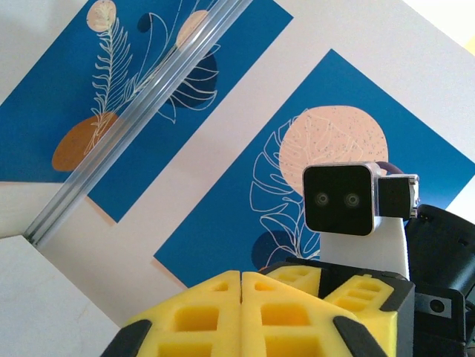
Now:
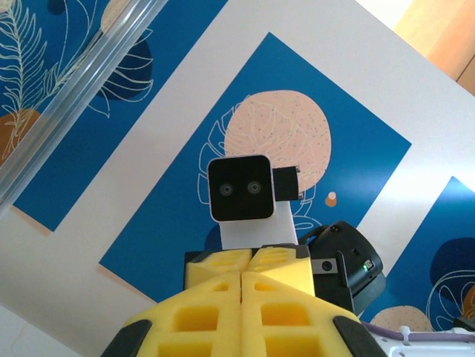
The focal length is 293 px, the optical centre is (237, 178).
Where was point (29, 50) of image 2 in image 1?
[118, 62]
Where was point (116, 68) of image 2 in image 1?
[185, 79]
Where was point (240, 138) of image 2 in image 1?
[295, 150]
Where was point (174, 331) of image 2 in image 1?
on the gripper
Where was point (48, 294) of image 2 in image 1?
[108, 278]
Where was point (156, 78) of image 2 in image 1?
[220, 89]
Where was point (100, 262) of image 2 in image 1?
[155, 256]
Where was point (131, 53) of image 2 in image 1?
[199, 65]
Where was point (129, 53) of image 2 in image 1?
[197, 66]
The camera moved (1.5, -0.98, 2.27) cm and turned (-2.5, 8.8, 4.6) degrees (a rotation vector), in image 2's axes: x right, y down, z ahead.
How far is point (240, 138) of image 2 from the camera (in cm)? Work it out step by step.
In image 1: (295, 150)
Lens distortion: small
Corrected for the turn = (295, 150) rotated by (2.5, -8.8, -4.6) degrees = (247, 135)
Shift in x = 247 − 240 = 7 px, too small to triangulate
Depth by eye ≈ 63.8 cm
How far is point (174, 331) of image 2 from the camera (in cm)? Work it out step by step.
In image 1: it moves with the camera, so can't triangulate
Depth by eye ≈ 6.3 cm
